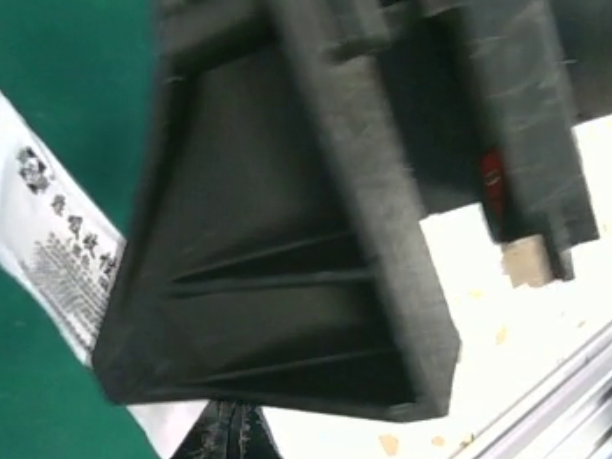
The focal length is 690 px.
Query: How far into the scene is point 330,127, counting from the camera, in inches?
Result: 3.4 in
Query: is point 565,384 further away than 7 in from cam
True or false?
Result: true
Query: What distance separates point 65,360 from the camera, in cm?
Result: 23.7 cm
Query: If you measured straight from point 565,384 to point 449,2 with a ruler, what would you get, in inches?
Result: 16.0 in
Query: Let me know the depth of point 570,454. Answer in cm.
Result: 45.7 cm
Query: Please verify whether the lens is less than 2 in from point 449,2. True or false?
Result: false
